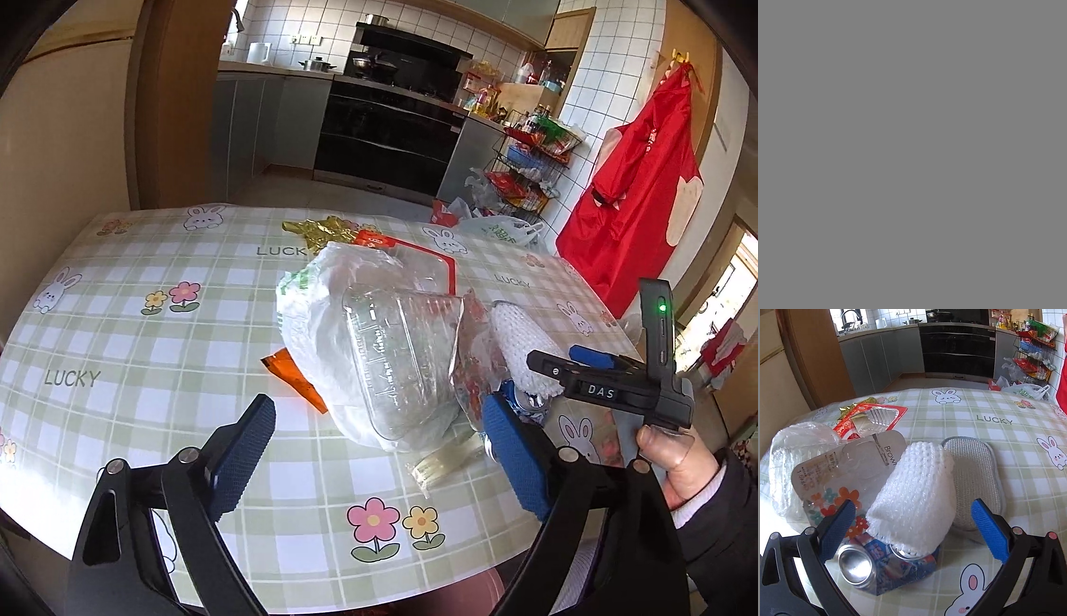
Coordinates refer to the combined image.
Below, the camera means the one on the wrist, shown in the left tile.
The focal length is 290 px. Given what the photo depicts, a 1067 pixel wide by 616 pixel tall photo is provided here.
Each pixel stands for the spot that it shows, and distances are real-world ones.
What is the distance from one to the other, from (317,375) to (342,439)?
0.08 metres

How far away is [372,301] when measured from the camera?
20.5 cm

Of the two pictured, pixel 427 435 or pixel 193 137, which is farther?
pixel 193 137

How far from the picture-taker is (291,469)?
0.671ft

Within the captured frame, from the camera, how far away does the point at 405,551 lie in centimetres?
17.4

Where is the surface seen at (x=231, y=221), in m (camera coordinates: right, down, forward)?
(-0.247, -0.160, 0.435)

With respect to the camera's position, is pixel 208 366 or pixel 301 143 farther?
pixel 301 143

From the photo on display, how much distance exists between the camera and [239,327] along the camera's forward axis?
0.955ft

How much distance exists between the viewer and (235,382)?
245mm

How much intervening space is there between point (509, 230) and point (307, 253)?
1.17m

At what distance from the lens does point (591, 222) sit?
2.716ft

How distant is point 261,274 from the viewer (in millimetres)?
359

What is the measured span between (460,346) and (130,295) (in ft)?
1.28

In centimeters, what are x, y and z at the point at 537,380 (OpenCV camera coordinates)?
(16.4, 6.6, 25.8)

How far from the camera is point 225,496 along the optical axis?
63 millimetres

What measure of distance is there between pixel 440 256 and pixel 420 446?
0.27 m

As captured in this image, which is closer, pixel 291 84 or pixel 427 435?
pixel 427 435

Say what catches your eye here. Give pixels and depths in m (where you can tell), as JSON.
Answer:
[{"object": "red apron", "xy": [635, 190]}, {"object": "crumpled clear plastic container", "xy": [402, 359]}, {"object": "orange wrapper", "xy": [293, 373]}, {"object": "white plastic bag", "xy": [321, 303], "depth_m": 0.196}]
